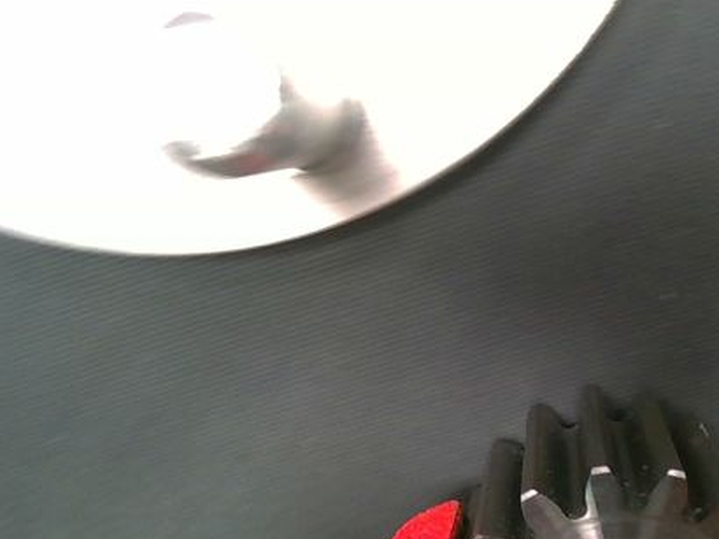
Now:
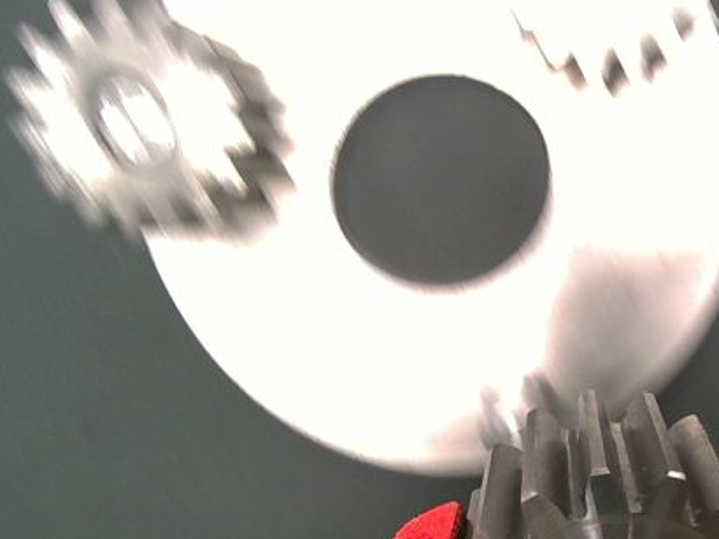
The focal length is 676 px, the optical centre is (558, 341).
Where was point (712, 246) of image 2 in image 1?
out of view
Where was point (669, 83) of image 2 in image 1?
out of view
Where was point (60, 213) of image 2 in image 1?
out of view
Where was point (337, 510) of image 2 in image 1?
out of view
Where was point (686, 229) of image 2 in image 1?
out of view
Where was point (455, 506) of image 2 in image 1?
on the gripper
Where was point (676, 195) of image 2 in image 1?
out of view
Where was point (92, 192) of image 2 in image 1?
out of view
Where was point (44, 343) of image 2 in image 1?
out of view
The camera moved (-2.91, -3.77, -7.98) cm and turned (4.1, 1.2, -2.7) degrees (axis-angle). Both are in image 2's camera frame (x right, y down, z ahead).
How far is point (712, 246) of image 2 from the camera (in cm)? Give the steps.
Match in image 1: out of view, so can't triangulate
Depth by eye ≈ 15.9 cm
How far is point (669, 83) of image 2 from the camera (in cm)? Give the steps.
Match in image 1: out of view, so can't triangulate
Depth by eye ≈ 15.0 cm
